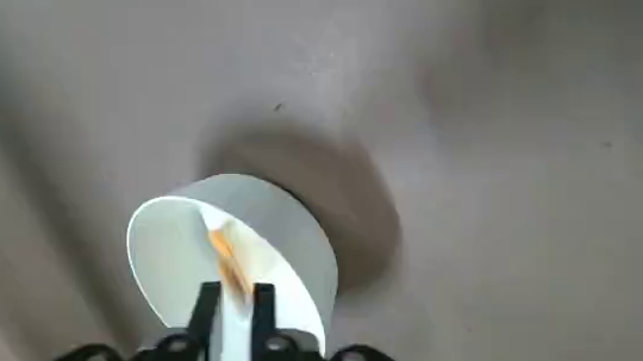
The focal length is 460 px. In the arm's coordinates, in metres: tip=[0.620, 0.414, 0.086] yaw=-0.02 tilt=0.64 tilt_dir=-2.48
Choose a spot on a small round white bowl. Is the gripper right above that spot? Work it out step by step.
Small round white bowl: pixel (291, 225)
Where the gripper would land: (334, 185)
Gap right in the picture ≈ -0.010 m
Gap up in the picture ≈ -0.012 m
Picture right, in the arm's axes = (cos(yaw), sin(yaw)) = (cos(-0.02), sin(-0.02)) = (1.000, -0.020)
Picture up, in the arm's axes = (-sin(yaw), cos(yaw)) = (0.020, 1.000)
Move = gap right × picture right + gap up × picture up = -0.010 × (1.000, -0.020) + (-0.012) × (0.020, 1.000) = (-0.010, -0.012) m
Goal = tip + move = (0.620, 0.414) + (-0.010, -0.012) = (0.610, 0.402) m
Distance to move = √((-0.010)² + (-0.012)²) = 0.016 m
Lined up (within 0.02 m)? 0.016 < 0.02, so yes
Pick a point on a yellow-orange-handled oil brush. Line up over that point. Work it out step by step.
Yellow-orange-handled oil brush: pixel (228, 259)
Where the gripper would land: (334, 185)
Gap right in the picture ≈ -0.052 m
Gap up in the picture ≈ -0.057 m
Picture right, in the arm's axes = (cos(yaw), sin(yaw)) = (cos(-0.02), sin(-0.02)) = (1.000, -0.020)
Picture up, in the arm's axes = (-sin(yaw), cos(yaw)) = (0.020, 1.000)
Move = gap right × picture right + gap up × picture up = -0.052 × (1.000, -0.020) + (-0.057) × (0.020, 1.000) = (-0.053, -0.056) m
Goal = tip + move = (0.620, 0.414) + (-0.053, -0.056) = (0.567, 0.358) m
Distance to move = √((-0.053)² + (-0.056)²) = 0.077 m
Lined up before moving (within 0.02 m)? 0.077 ≥ 0.02, so no
